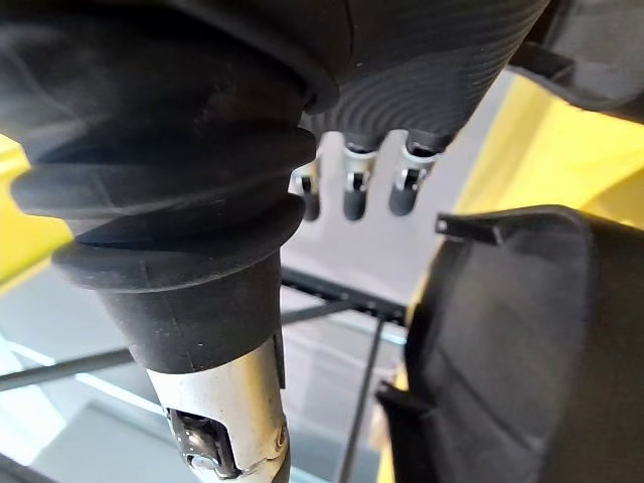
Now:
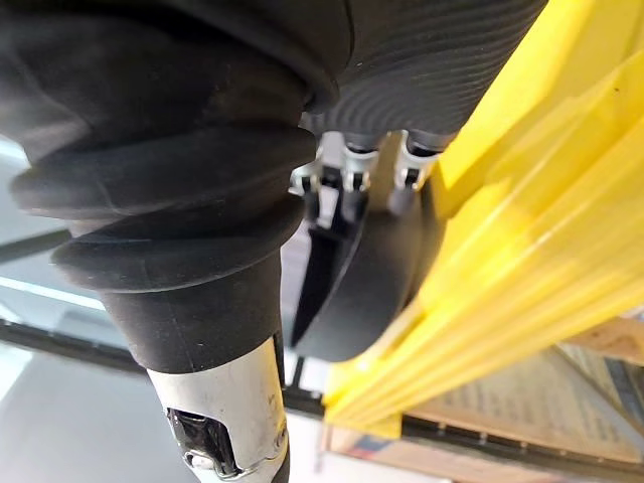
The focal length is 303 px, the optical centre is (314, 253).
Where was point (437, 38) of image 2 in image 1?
on the gripper
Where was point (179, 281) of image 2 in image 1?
on the gripper
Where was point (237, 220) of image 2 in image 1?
on the gripper
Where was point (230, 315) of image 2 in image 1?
on the gripper
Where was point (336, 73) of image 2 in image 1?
on the gripper
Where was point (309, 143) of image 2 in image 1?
on the gripper
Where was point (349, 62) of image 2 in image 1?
on the gripper
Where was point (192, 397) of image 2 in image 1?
moved
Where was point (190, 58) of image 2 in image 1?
on the gripper
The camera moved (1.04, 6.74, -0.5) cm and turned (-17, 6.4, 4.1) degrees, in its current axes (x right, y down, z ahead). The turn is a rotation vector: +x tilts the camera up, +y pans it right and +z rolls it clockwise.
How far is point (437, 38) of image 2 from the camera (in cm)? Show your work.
Same point in image 1: it moves with the camera, so can't triangulate
Depth ≈ 6.5 cm
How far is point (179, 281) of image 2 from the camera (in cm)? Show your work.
Same point in image 1: it moves with the camera, so can't triangulate
Depth ≈ 6.6 cm
